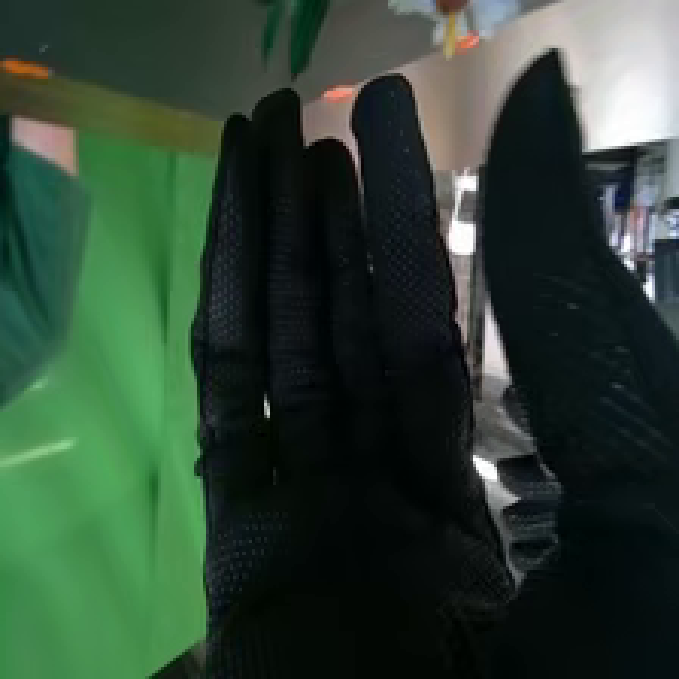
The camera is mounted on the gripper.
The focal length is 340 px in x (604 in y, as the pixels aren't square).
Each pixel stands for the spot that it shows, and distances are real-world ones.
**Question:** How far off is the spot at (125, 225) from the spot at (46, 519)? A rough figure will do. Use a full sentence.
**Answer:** A string stretched from the spot at (46, 519) to the spot at (125, 225) would measure 58 centimeters.

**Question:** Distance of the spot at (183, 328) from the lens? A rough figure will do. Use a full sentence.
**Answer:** The estimated depth of the spot at (183, 328) from the camera is 132 centimeters.

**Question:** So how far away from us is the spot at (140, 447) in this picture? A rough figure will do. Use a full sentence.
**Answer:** Relative to the camera, the spot at (140, 447) sits at a depth of 125 centimeters.

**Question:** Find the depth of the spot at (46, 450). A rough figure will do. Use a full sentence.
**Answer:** The estimated depth of the spot at (46, 450) from the camera is 106 centimeters.

